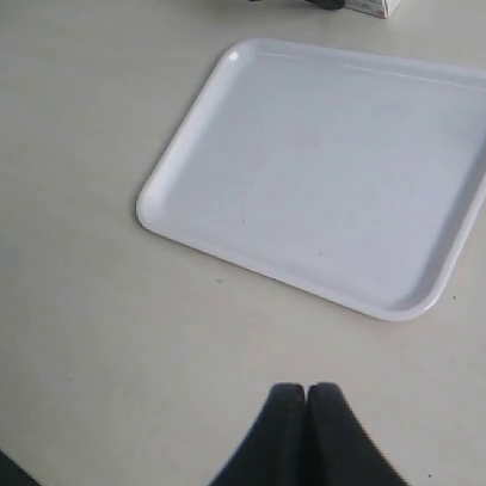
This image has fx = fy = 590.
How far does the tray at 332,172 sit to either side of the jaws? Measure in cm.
That's 2.4 centimeters to the right.

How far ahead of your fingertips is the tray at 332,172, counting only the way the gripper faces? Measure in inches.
13.1 inches forward.

